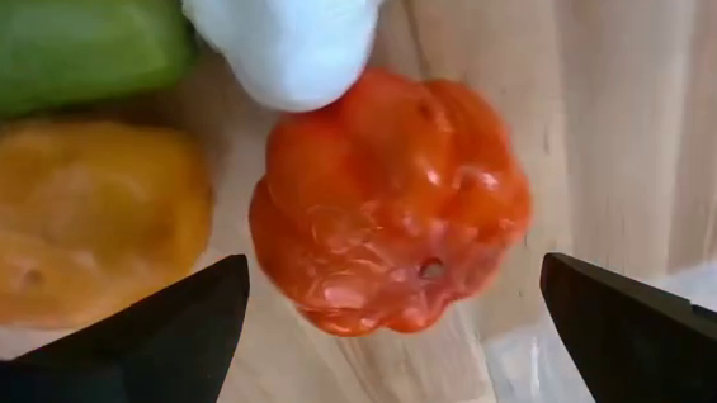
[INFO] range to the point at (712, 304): 0.217 meters
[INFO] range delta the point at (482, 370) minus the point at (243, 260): 0.134 meters
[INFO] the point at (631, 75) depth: 0.146 meters
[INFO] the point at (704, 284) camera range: 0.207 meters
